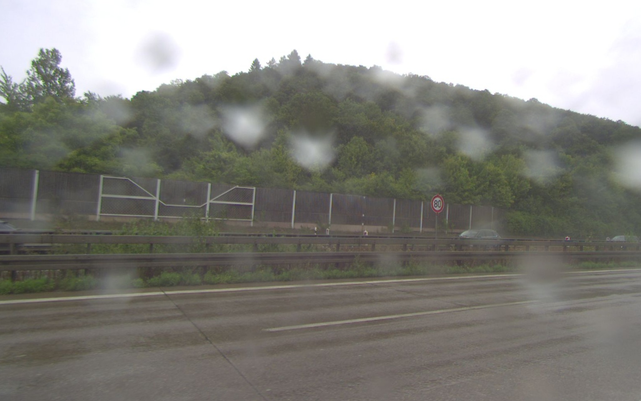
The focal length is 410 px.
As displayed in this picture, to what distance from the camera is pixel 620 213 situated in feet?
229

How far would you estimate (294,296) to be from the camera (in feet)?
36.7

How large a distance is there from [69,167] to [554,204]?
62.4 metres

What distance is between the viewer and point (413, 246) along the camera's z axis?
49.5 ft

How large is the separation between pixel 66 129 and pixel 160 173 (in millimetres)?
7405

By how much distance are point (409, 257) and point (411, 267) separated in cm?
42

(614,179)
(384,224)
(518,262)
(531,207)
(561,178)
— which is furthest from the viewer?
(614,179)

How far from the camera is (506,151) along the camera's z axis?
229 feet

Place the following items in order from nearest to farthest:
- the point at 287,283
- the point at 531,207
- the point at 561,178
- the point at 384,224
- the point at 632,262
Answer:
1. the point at 287,283
2. the point at 632,262
3. the point at 384,224
4. the point at 531,207
5. the point at 561,178

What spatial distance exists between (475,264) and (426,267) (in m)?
2.40

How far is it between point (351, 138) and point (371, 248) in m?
42.9

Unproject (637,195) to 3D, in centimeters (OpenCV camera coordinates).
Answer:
(5856, -94, 7460)

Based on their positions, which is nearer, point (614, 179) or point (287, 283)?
point (287, 283)

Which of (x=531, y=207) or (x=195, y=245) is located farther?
(x=531, y=207)

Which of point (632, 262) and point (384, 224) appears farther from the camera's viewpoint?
point (384, 224)

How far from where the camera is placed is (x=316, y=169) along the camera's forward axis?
40912mm

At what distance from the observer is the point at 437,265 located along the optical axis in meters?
13.4

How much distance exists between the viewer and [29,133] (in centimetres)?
3144

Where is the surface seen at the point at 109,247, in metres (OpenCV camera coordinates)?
(-4.97, 1.08, 9.81)

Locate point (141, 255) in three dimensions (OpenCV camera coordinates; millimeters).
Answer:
(-4148, 1218, 9600)

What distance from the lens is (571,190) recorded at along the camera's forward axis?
217 ft

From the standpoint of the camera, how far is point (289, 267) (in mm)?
11184

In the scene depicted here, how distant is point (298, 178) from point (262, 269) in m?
32.1
